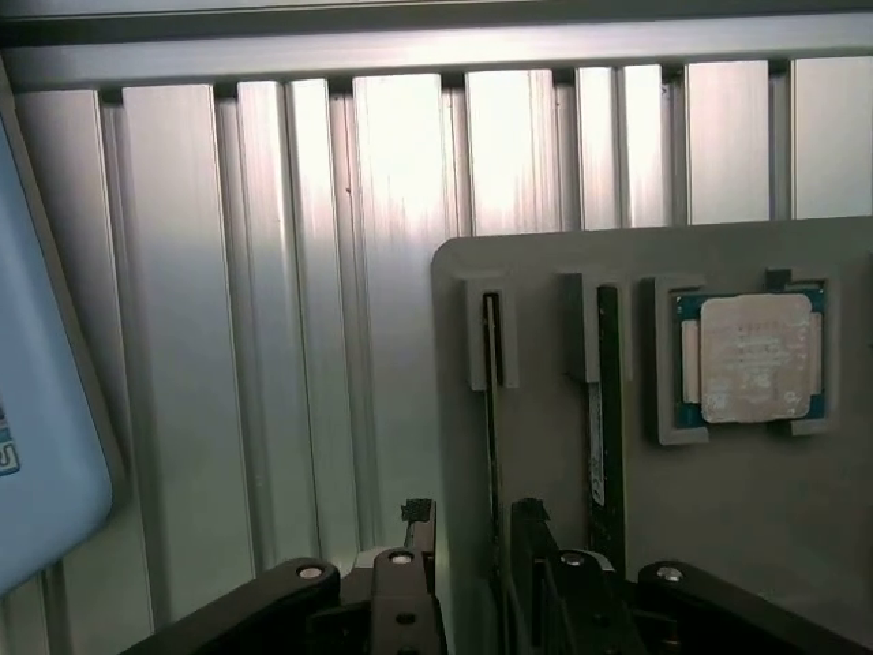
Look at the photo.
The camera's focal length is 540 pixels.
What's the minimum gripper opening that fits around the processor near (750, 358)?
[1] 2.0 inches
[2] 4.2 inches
[1]
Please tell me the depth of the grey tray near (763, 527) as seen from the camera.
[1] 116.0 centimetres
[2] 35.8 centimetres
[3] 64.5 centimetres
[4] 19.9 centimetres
[4]
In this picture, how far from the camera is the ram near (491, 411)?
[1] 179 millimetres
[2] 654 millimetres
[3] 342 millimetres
[1]
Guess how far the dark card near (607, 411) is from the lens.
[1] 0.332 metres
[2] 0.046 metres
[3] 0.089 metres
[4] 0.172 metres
[4]
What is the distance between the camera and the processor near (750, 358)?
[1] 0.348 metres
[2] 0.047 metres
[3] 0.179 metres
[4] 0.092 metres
[3]
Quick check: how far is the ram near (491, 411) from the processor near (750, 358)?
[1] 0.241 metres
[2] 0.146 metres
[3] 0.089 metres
[3]
